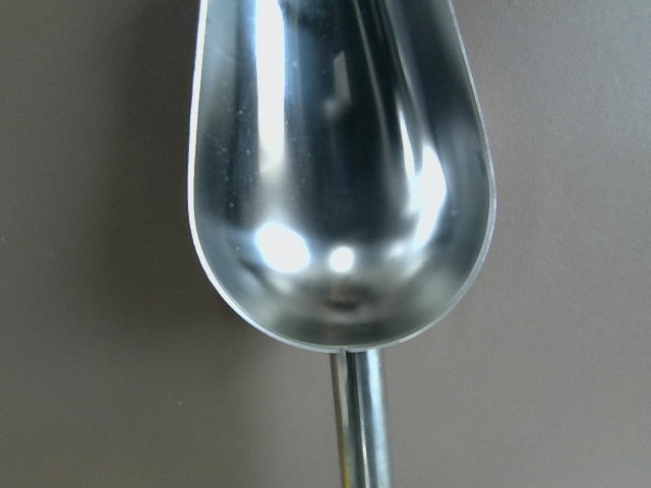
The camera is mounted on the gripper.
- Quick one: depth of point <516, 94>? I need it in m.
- 0.185 m.
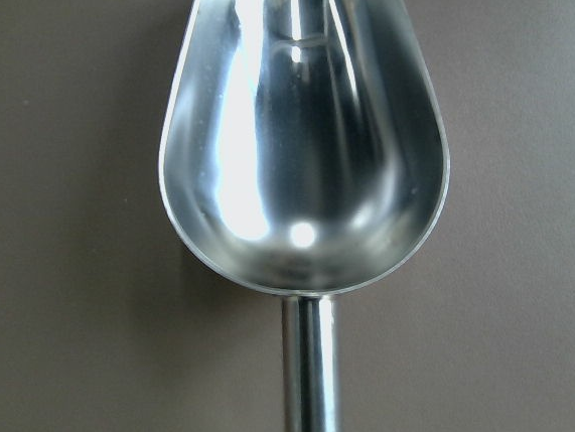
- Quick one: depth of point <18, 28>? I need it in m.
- 0.209 m.
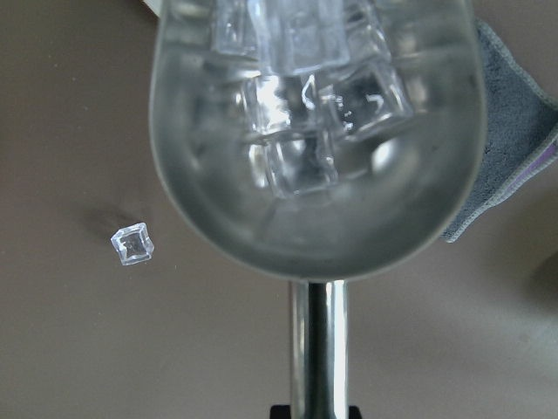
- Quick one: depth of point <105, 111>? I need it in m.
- 0.275 m.
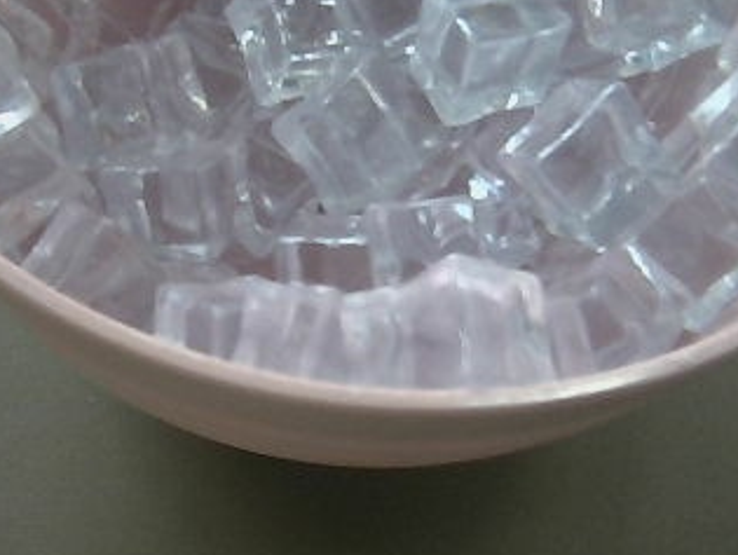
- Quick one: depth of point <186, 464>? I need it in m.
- 0.244 m.
